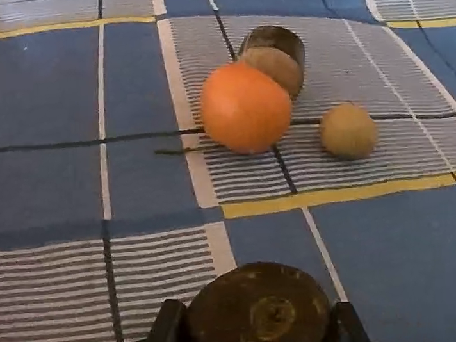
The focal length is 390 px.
Checking: how far is the orange at (246, 111) from the tan ball at (346, 126)?
[a] 22.0 centimetres [b] 2.2 centimetres [c] 4.8 centimetres [d] 10.3 centimetres

c

Set the gripper width for the orange at (246, 111): how wide is it?
[a] 17.6 centimetres [b] 8.2 centimetres [c] 3.8 centimetres [d] 37.8 centimetres

c

For my depth test, please say which of the dark round fruit at (257, 331) and the tan ball at (346, 126) is the farther object.
[a] the dark round fruit [b] the tan ball

b

Depth reading at the orange at (246, 111)?
[a] 27.1 centimetres [b] 4.7 centimetres [c] 8.4 centimetres [d] 15.1 centimetres

d

